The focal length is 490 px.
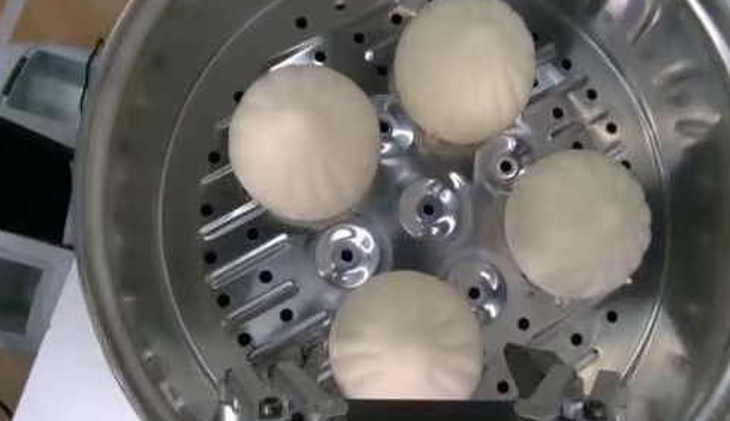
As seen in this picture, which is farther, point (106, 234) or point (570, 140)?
point (570, 140)

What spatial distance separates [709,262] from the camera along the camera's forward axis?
0.231m

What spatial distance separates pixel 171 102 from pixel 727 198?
0.275 meters

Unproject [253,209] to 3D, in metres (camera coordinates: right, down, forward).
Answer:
(-0.059, 0.000, 0.265)

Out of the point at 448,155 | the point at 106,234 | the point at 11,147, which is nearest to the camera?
the point at 106,234

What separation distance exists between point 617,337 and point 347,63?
0.214 meters

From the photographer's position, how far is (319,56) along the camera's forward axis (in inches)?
11.16

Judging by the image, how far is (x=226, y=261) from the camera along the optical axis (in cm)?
26.0

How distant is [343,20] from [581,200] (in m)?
0.164

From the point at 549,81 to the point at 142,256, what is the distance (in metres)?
0.239

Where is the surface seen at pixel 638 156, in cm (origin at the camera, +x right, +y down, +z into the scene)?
(15.7, -3.1, 27.4)

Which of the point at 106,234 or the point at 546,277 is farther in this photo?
the point at 546,277

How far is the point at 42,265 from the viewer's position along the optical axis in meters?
0.876

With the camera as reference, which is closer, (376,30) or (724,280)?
(724,280)

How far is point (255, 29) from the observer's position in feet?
0.917

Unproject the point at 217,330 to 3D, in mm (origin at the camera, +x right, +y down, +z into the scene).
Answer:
(-75, 62, 252)

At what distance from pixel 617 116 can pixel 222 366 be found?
0.847 ft

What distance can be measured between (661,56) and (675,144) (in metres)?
0.047

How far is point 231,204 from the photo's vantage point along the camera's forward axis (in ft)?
0.871

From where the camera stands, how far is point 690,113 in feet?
0.788

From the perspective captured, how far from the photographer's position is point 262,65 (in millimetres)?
278

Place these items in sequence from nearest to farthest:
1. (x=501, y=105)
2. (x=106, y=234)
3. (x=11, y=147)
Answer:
(x=106, y=234), (x=501, y=105), (x=11, y=147)

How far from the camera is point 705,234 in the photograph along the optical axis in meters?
0.238
